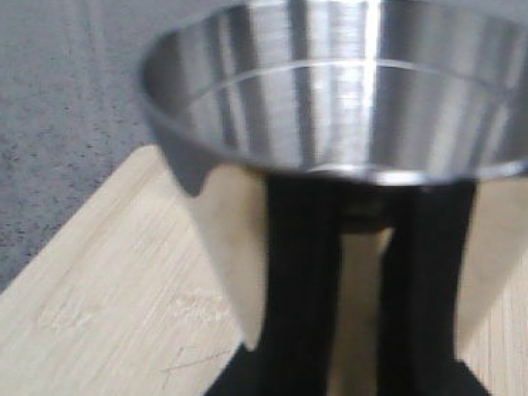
Is the jigger less than 9 centimeters from where the fingers end? Return a boolean. -> true
